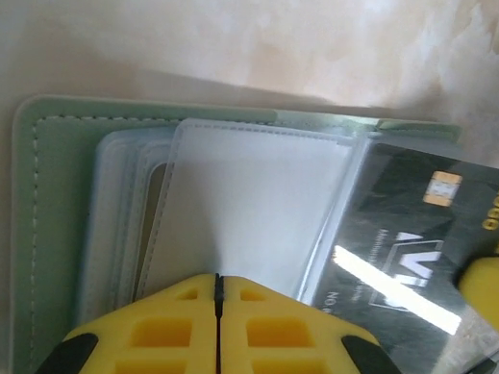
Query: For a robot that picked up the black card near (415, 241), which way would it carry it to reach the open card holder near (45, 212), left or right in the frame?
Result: left
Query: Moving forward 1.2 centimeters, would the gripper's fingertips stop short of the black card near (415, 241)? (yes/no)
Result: yes
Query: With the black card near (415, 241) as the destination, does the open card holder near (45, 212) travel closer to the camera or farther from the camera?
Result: farther
